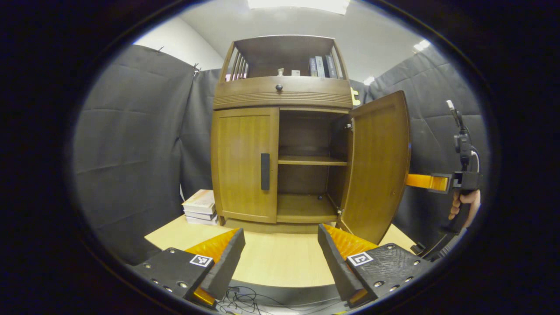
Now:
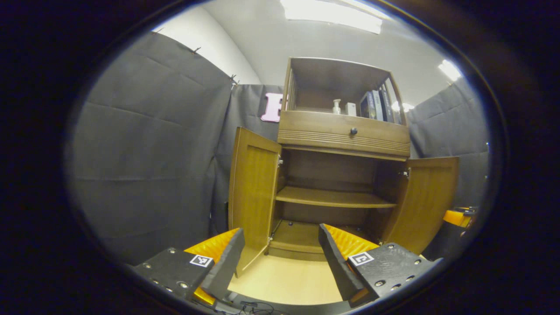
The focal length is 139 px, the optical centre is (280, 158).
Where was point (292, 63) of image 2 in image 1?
[235, 45]
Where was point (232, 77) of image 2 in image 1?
[195, 65]
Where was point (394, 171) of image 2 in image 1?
[341, 127]
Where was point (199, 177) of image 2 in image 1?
[166, 158]
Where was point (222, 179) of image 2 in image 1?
[187, 157]
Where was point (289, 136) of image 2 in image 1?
[222, 102]
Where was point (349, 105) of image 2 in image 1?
[293, 72]
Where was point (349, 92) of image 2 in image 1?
[299, 62]
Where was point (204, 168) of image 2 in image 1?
[170, 149]
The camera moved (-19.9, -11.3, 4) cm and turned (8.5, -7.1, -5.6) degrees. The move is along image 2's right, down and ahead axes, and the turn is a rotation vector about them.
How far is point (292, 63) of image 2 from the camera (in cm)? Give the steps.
Match in image 1: (235, 45)
Lens distortion: too large to triangulate
Depth by eye ~ 65.9 cm
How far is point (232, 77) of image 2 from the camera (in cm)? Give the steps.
Match in image 1: (195, 65)
Lens distortion: too large to triangulate
Depth by eye ~ 123.9 cm
